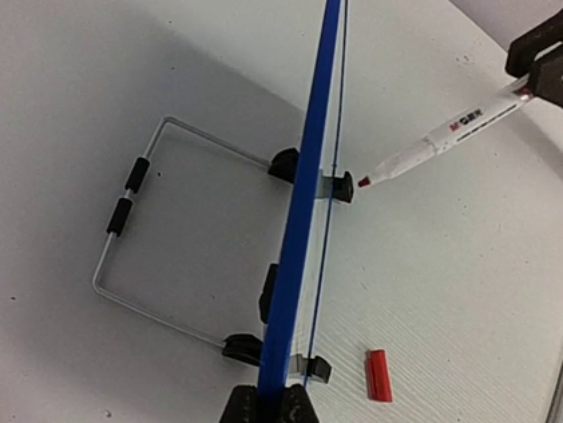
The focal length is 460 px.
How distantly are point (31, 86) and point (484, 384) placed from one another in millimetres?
474

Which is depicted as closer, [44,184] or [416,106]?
[44,184]

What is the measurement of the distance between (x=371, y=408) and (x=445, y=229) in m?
0.20

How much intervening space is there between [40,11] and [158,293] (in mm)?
294

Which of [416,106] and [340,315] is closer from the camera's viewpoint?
[340,315]

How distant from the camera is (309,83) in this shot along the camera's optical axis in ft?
1.49

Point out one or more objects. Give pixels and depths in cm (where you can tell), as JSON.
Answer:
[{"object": "marker", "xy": [445, 134]}, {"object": "cap", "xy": [379, 375], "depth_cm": 33.1}, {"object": "black feet", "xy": [339, 185], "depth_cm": 39.5}, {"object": "wire stand", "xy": [121, 214]}]

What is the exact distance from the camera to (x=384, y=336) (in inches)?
13.99

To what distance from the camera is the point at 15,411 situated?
230 mm

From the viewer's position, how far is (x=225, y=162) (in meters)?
0.37

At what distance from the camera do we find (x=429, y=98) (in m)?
0.53

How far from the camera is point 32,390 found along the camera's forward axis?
241 millimetres

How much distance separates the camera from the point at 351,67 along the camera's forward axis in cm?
49.3

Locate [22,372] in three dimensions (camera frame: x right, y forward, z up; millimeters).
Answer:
(-160, 242, -104)

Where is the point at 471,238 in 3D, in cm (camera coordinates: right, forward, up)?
(19.5, 44.3, -3.1)

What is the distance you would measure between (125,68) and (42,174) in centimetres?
12.8

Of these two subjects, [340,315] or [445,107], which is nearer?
[340,315]

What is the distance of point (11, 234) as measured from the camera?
27.7 centimetres
